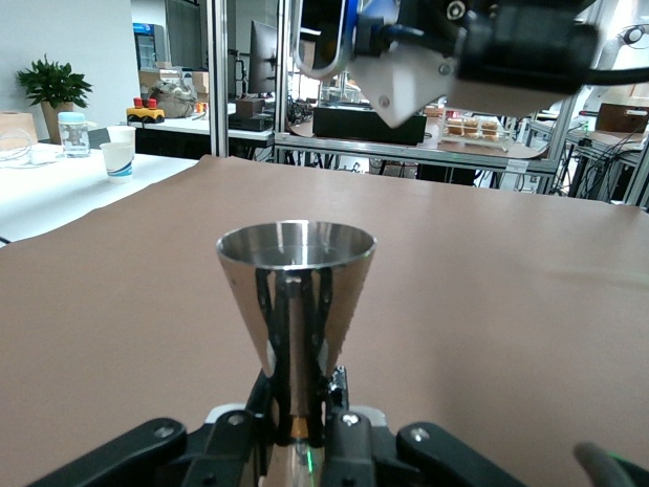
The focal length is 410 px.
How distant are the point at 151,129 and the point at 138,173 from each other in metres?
0.88

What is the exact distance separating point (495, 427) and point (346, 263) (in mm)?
311

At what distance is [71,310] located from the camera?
455 mm

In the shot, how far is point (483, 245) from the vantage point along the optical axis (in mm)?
731

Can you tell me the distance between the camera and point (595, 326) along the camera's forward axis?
502mm

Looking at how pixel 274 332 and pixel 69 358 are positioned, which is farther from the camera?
pixel 69 358

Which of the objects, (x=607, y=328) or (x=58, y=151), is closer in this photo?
(x=607, y=328)

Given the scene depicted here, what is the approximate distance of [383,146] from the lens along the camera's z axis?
1704mm

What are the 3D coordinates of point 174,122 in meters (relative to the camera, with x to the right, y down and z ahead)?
(-0.710, -0.576, 1.934)

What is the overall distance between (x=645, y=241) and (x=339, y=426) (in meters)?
0.95

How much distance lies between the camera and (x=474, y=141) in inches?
73.06

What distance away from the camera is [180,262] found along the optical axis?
584 millimetres

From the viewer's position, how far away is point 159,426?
0.364 feet

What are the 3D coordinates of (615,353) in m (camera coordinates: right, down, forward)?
(0.330, 0.125, 0.451)

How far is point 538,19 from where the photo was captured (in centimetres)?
17.2

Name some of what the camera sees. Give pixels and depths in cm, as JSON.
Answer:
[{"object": "jigger", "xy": [296, 293], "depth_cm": 10.6}]

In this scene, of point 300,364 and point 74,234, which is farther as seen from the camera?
point 74,234

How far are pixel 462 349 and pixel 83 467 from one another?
1.335ft
